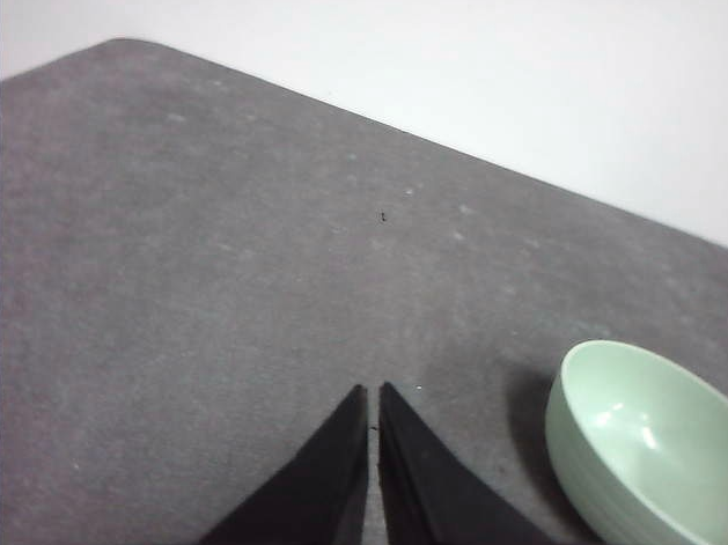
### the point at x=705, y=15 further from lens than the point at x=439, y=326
yep

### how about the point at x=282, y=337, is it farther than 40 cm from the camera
nope

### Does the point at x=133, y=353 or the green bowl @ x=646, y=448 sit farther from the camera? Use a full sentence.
Of the point at x=133, y=353 and the green bowl @ x=646, y=448, the more remote from the camera is the green bowl @ x=646, y=448.

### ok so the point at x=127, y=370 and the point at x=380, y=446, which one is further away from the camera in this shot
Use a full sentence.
Looking at the point at x=127, y=370 and the point at x=380, y=446, the one further back is the point at x=127, y=370.

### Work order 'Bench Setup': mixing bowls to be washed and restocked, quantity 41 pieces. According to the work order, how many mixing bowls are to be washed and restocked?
The work order calls for 41 pieces.

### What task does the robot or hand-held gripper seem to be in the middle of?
It is hard to tell, but the open-looking scene suggests it may be about to pick something up or place it on the tabletop.

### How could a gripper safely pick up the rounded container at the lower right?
It could pinch the rim gently, with one finger inside and one outside, and keep it level while lifting.

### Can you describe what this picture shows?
A dark grey, speckled surface fills most of the view against a white background, with a pale green bowl at the lower right and dark, blurry gripper fingers at the bottom centre.

